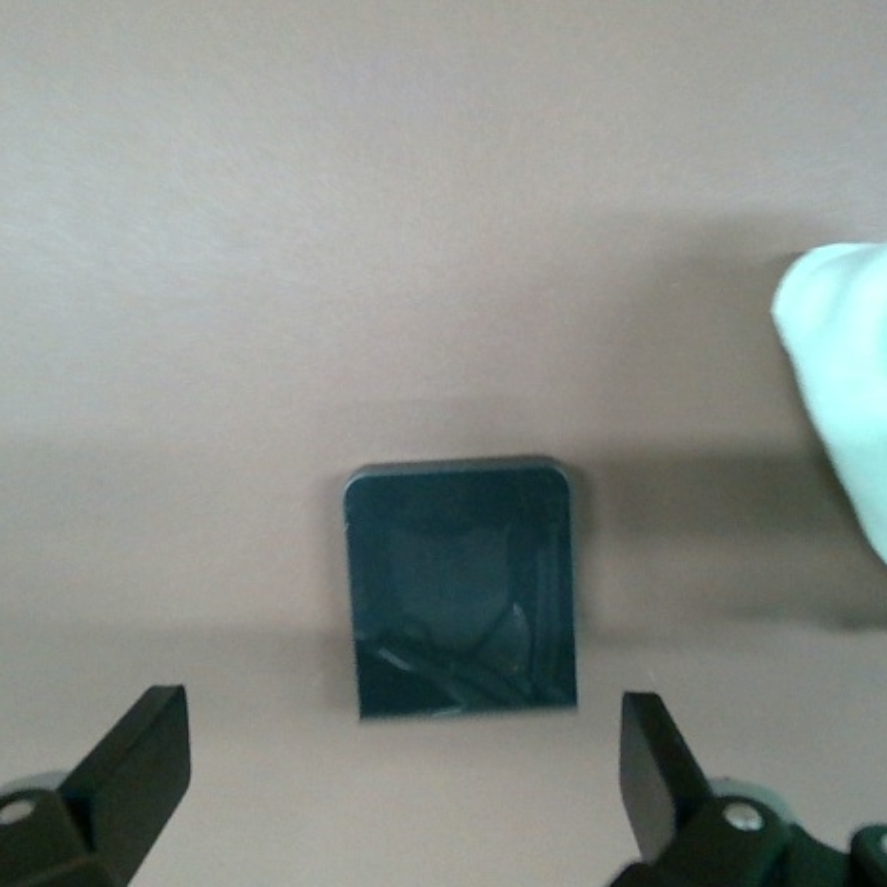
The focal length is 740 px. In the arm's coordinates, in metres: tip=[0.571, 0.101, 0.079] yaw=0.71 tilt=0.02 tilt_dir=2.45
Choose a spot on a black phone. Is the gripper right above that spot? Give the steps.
Black phone: at (463, 585)
Where the gripper would land: (425, 600)
Error right in the picture ≈ 0.013 m
Error up in the picture ≈ 0.005 m
Picture right, in the arm's axes = (cos(yaw), sin(yaw)) = (cos(0.71), sin(0.71)) = (0.758, 0.652)
Picture up, in the arm's axes = (-sin(yaw), cos(yaw)) = (-0.652, 0.758)
Move = error right · picture right + error up · picture up = 0.013 · (0.758, 0.652) + 0.005 · (-0.652, 0.758) = (0.007, 0.012) m
Target = tip + move = (0.571, 0.101) + (0.007, 0.012) = (0.578, 0.113) m
Distance to move = √(0.007² + 0.012²) = 0.014 m
Lined up (within 0.02 m)? 0.014 < 0.02, so yes
